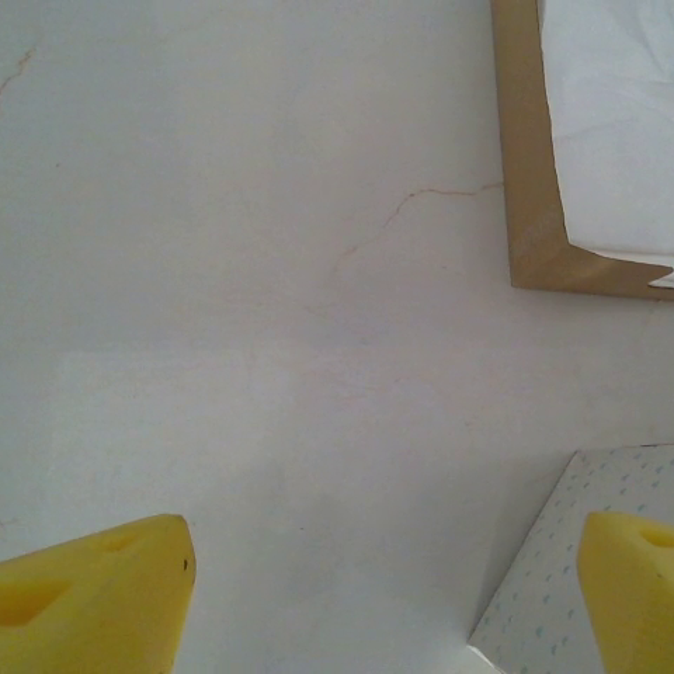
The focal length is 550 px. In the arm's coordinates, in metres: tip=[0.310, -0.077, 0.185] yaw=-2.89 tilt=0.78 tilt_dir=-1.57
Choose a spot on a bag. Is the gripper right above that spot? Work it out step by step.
Bag: at (657, 485)
Where the gripper would land: (299, 520)
Offset right in the picture ≈ 0.126 m
Offset up in the picture ≈ 0.011 m
Picture right, in the arm's axes = (cos(yaw), sin(yaw)) = (cos(-2.89), sin(-2.89)) = (-0.969, -0.249)
Picture up, in the arm's axes = (-sin(yaw), cos(yaw)) = (0.249, -0.969)
Move = offset right · picture right + offset up · picture up = 0.126 · (-0.969, -0.249) + 0.011 · (0.249, -0.969) = (-0.119, -0.042) m
Target = tip + move = (0.310, -0.077) + (-0.119, -0.042) = (0.191, -0.119) m
Length of the move = √((-0.119)² + (-0.042)²) = 0.126 m
Lined up (within 0.02 m)? 0.126 ≥ 0.02, so no
